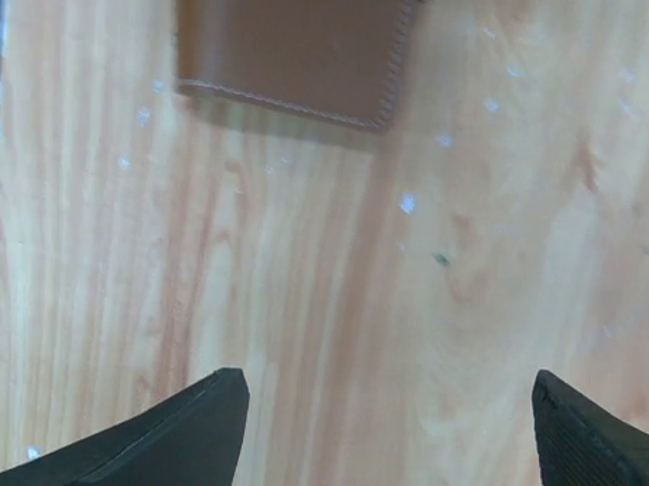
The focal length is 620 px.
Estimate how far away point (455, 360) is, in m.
0.247
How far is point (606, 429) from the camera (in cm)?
10.3
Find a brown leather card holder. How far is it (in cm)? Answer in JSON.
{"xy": [293, 27], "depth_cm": 18.2}
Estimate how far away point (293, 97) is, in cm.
18.7
